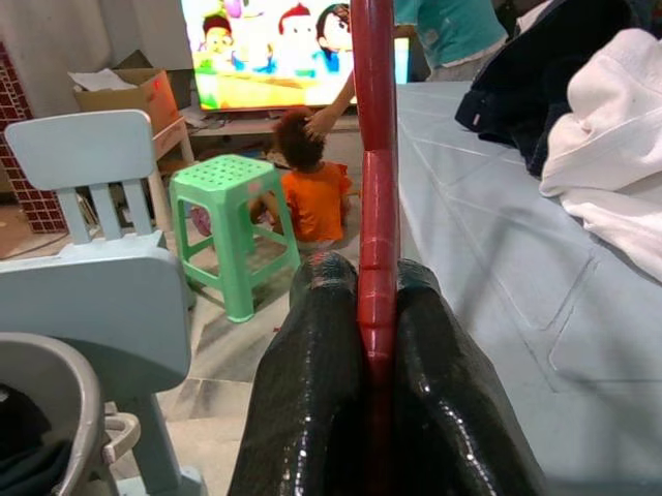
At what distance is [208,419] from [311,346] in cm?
106.9

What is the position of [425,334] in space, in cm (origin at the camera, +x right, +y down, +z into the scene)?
(1.4, 1.3, 6.4)

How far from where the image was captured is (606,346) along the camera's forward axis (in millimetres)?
170

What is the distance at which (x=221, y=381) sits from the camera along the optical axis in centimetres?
110.2

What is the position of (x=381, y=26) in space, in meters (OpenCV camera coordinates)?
(0.009, -0.042, 0.078)

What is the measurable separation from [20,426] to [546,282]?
20.90 inches

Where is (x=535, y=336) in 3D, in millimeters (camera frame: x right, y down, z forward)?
(86, 37, 176)

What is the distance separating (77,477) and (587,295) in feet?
1.14

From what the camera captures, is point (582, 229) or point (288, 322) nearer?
point (288, 322)

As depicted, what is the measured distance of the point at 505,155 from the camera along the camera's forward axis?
39.2 centimetres

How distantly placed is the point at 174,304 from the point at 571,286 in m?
0.41

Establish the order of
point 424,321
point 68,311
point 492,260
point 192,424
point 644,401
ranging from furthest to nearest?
point 192,424, point 68,311, point 492,260, point 644,401, point 424,321

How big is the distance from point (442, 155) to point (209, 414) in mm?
891

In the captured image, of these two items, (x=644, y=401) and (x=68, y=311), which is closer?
(x=644, y=401)

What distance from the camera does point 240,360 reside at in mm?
1162

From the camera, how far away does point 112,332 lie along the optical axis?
0.47 meters

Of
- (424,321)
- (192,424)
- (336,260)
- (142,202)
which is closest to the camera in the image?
(424,321)

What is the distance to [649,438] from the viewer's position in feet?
0.44

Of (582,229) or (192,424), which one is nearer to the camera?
(582,229)

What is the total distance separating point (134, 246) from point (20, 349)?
31.53 inches

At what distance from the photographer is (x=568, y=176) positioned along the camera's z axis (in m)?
0.28

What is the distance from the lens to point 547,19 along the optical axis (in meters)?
0.37

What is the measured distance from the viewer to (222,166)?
4.247 feet
